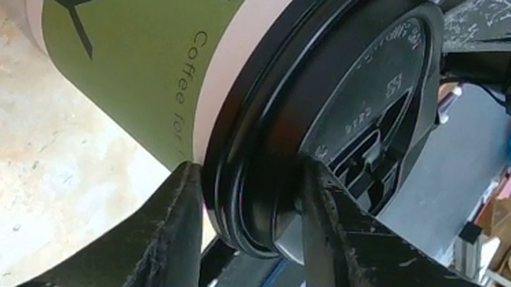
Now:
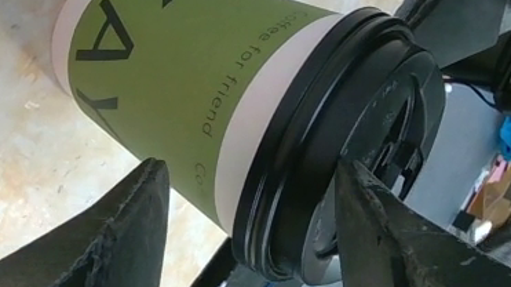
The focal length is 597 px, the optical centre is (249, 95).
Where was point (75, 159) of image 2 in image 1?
[52, 133]
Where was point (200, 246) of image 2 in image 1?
hidden
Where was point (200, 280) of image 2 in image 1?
hidden
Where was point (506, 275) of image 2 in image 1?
on the gripper
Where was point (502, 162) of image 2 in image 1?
out of view
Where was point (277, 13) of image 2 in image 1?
out of view
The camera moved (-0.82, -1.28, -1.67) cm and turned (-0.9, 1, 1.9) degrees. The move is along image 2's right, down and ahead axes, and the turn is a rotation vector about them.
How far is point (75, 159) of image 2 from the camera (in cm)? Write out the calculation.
In image 1: (52, 133)
Lens distortion: small
Corrected for the turn = (52, 133) rotated by (0.9, -1, -1.9) degrees = (42, 131)
Disparity in x = 42 - 75 = -33 px
Pixels from centre = 42 - 249 = -207 px
Depth = (focal length * move right - pixels from centre * move ahead) / disparity = (597 * (-0.82) - (-207) * (-1.67)) / (-33) = (-489.54 - 345.69) / (-33) = -835.23 / (-33) = 25.3 cm
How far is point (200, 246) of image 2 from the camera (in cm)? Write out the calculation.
In image 1: hidden, so can't triangulate
Depth by eye ~ 36.3 cm
